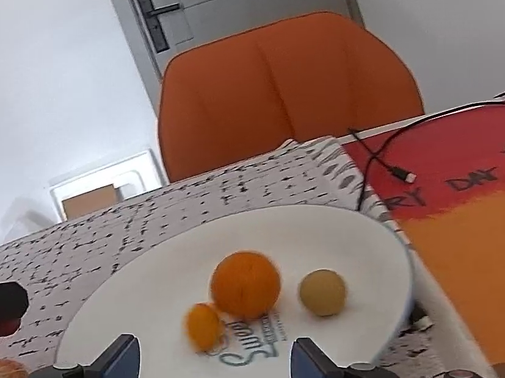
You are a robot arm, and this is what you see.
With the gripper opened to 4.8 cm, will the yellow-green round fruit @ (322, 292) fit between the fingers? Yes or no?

Yes

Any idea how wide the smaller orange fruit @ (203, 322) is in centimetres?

2.2 cm or so.

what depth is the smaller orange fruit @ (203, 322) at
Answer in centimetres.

26.3 cm, roughly.

